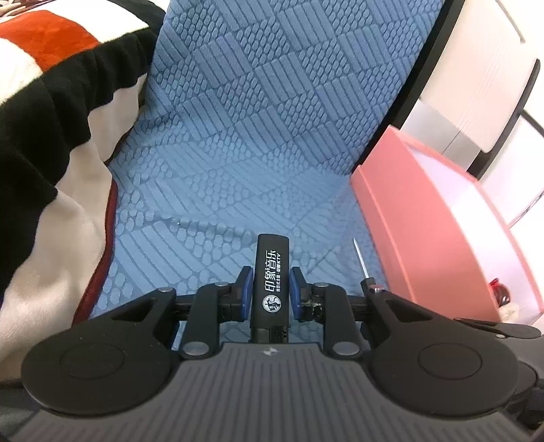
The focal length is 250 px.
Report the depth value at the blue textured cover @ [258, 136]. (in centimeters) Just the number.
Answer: 37.1
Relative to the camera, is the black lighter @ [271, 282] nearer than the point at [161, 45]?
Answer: Yes
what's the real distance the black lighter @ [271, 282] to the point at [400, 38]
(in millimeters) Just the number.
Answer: 368
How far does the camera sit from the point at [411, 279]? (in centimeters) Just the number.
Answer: 25.5
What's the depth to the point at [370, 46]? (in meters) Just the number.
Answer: 0.282
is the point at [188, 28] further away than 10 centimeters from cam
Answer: Yes
